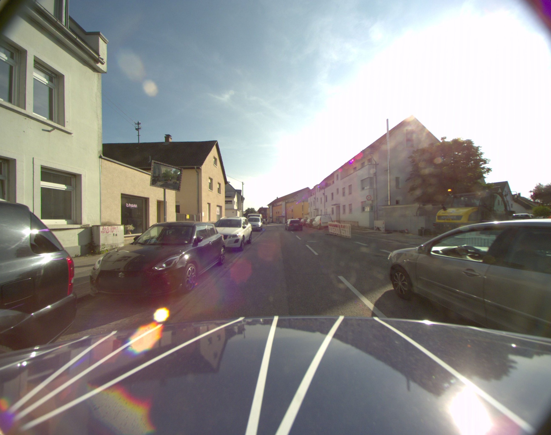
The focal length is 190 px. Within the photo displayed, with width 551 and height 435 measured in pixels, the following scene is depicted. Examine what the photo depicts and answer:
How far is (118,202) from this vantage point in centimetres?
870

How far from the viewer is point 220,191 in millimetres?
23471

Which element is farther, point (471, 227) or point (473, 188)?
point (473, 188)

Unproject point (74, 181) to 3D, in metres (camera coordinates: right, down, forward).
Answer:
(-7.29, -1.37, 6.98)

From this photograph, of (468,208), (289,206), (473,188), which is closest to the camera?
(468,208)

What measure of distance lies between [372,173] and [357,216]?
6121 mm

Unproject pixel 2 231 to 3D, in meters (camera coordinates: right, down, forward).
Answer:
(-2.26, 0.10, 1.60)

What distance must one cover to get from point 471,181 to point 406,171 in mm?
5859

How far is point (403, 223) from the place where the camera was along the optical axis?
644 inches

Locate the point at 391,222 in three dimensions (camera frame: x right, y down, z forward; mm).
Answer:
(10835, 284, 18259)

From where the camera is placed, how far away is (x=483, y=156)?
18.5 metres

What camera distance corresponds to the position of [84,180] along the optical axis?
23.6 ft

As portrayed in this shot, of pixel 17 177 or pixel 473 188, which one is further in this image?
pixel 473 188

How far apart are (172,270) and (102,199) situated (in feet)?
22.8

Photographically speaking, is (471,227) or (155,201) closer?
(471,227)

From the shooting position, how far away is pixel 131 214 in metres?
12.9

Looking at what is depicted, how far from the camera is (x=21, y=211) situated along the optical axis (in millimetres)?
5464

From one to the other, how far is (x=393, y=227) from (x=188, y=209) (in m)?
19.0

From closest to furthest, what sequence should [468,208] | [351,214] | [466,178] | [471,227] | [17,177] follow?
[17,177]
[471,227]
[468,208]
[466,178]
[351,214]

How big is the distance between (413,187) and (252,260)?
23542 millimetres

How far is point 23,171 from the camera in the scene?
217 inches

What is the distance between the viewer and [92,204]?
7.56 metres

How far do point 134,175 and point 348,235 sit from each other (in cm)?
1332
